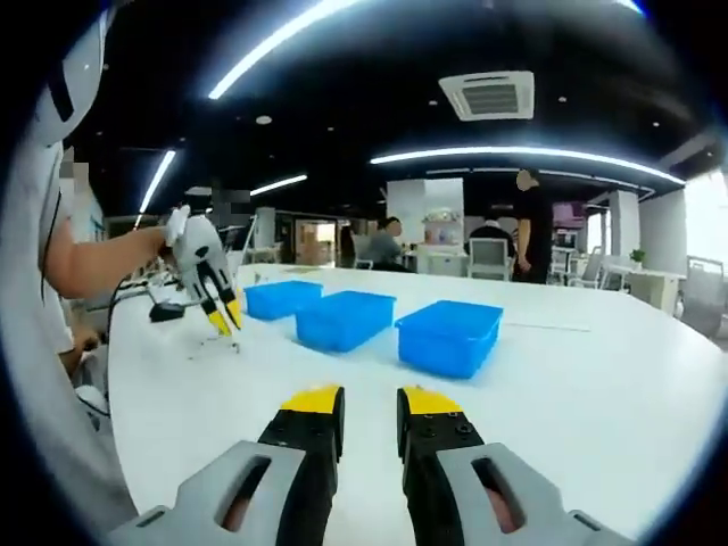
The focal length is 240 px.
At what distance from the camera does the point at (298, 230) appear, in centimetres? 451.1
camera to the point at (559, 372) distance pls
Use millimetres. 226
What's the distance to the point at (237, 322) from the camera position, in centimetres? 32.8
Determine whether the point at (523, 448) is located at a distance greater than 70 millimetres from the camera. yes
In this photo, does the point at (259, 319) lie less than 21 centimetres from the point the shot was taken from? no
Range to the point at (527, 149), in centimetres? 273.1
